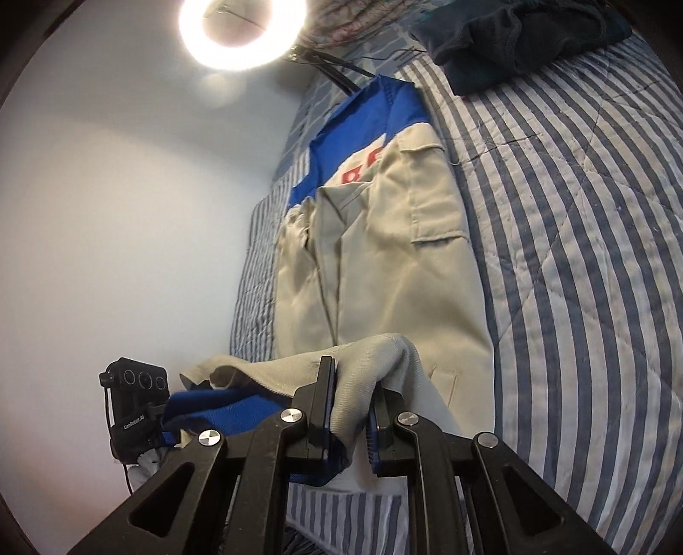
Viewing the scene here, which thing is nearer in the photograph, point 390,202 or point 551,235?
point 551,235

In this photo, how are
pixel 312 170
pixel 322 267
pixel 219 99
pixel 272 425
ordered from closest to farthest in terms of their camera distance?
pixel 272 425 → pixel 322 267 → pixel 312 170 → pixel 219 99

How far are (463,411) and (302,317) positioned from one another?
0.672 feet

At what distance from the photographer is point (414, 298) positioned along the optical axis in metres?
0.201

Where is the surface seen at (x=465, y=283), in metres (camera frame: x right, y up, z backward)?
(0.087, -0.003, -0.172)

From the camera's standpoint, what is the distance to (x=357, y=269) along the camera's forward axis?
262 mm

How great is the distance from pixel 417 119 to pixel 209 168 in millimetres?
648

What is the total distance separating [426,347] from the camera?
0.593 ft

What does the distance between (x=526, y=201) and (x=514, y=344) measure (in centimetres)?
10.3

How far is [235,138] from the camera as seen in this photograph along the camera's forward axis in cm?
76.3

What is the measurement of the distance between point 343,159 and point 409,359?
366 millimetres

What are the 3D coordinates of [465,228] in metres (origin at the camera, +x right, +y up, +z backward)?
(0.094, 0.038, -0.183)

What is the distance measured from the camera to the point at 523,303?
0.140m

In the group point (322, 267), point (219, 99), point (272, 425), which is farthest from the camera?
point (219, 99)

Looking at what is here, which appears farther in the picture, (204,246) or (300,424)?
(204,246)

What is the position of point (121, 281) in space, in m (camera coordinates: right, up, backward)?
(-0.483, -0.002, -0.432)

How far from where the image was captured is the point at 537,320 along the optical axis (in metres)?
0.128

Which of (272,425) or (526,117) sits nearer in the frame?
(272,425)

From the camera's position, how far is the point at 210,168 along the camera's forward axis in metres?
0.671

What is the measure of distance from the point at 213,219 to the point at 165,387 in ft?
1.766

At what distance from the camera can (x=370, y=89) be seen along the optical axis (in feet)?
1.241

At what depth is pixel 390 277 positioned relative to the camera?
22.8cm

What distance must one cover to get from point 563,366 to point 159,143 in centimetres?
91.9
